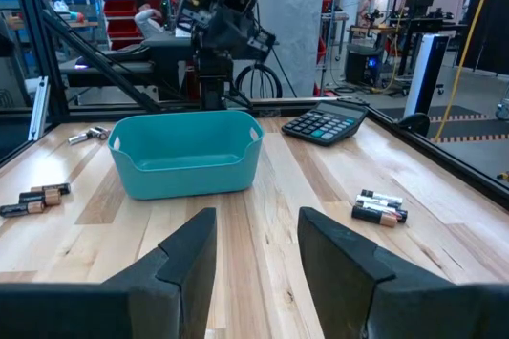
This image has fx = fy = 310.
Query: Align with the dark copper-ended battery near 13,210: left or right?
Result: left
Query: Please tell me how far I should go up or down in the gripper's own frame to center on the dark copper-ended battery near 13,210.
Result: down: 0.126 metres
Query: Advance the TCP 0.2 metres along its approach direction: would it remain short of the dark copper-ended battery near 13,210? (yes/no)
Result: yes
